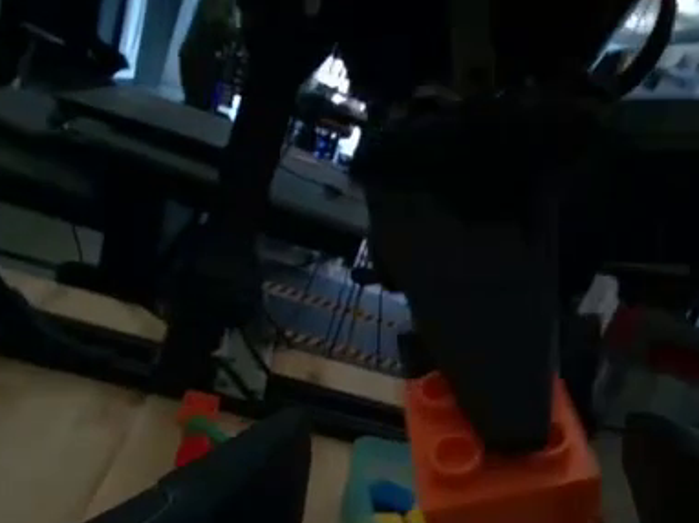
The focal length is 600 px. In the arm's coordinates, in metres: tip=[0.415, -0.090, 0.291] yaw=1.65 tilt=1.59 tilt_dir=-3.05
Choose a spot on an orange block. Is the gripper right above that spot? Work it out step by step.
Orange block: pixel (504, 501)
Where the gripper would land: (476, 430)
Offset right in the image ≈ 0.007 m
Offset up in the image ≈ -0.012 m
Image right, in the arm's axes = (cos(yaw), sin(yaw)) = (cos(1.65), sin(1.65)) = (-0.079, 0.997)
Image up, in the arm's axes = (-sin(yaw), cos(yaw)) = (-0.997, -0.079)
Move = offset right × image right + offset up × image up = 0.007 × (-0.079, 0.997) + (-0.012) × (-0.997, -0.079) = (0.011, 0.008) m
New position = tip + move = (0.415, -0.090) + (0.011, 0.008) = (0.426, -0.082) m
Length of the move = √(0.011² + 0.008²) = 0.014 m
Lined up (within 0.02 m)? 0.014 < 0.02, so yes
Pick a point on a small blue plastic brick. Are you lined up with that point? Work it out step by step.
Small blue plastic brick: pixel (394, 500)
Where the gripper would land: (476, 430)
Offset right in the image ≈ 0.063 m, ignoring height (the point only appears left of the landing spot because of the viewpoint)
Offset up in the image ≈ 0.354 m, ignoring height (the point only appears below the landing spot because of the viewpoint)
Image right, in the arm's axes = (cos(yaw), sin(yaw)) = (cos(1.65), sin(1.65)) = (-0.079, 0.997)
Image up, in the arm's axes = (-sin(yaw), cos(yaw)) = (-0.997, -0.079)
Move = offset right × image right + offset up × image up = 0.063 × (-0.079, 0.997) + 0.354 × (-0.997, -0.079) = (-0.358, 0.035) m
New position = tip + move = (0.415, -0.090) + (-0.358, 0.035) = (0.057, -0.055) m
Length of the move = √((-0.358)² + 0.035²) = 0.360 m
Lined up (within 0.02 m)? 0.360 ≥ 0.02, so no
